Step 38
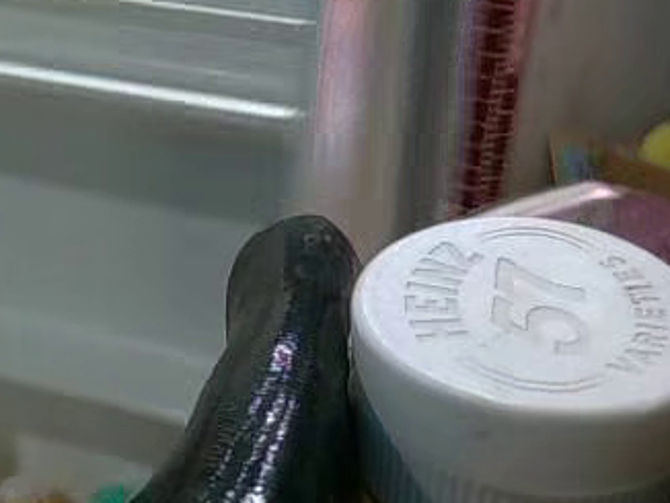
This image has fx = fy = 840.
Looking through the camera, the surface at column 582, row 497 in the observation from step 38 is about 7 cm away.
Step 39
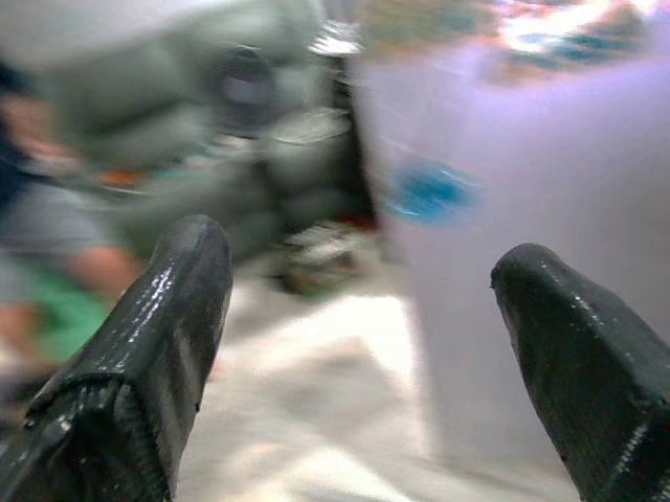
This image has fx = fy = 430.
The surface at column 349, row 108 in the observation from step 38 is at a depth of 43 cm.
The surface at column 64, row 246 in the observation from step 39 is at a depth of 93 cm.
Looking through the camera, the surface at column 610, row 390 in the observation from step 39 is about 6 cm away.
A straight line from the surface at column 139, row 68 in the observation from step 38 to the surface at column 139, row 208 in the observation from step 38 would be 13 cm long.
